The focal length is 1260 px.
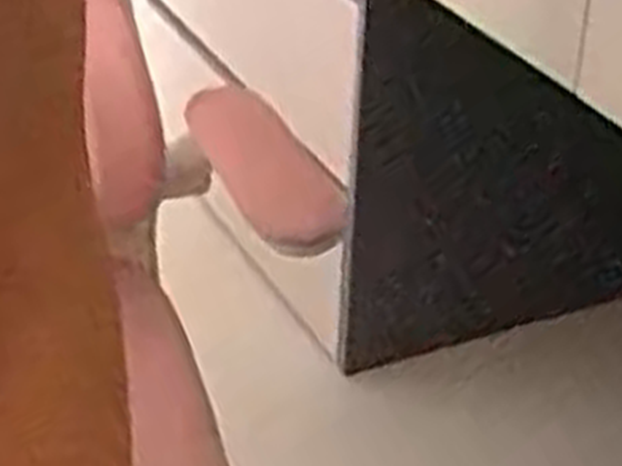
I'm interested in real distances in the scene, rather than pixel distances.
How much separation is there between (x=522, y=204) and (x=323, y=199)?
1.618 ft

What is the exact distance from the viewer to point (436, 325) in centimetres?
160.0

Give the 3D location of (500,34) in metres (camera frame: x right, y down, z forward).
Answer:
(0.203, -0.213, 1.331)

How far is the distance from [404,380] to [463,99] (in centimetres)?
41.0

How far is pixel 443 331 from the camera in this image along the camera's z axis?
1.60m

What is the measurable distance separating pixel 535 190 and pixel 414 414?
1.269ft

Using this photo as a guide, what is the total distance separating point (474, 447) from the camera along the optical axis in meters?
1.55

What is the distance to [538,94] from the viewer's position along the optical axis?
51.87 inches

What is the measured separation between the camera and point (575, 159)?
128.8cm

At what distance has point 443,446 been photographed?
62.01 inches

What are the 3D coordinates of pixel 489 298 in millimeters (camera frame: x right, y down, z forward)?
(214, 78, 1507)

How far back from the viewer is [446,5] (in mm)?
1413

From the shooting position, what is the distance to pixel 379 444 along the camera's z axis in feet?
5.16

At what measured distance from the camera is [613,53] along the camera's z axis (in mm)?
1172

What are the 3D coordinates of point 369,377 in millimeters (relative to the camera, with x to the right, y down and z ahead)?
(79, 191, 1688)
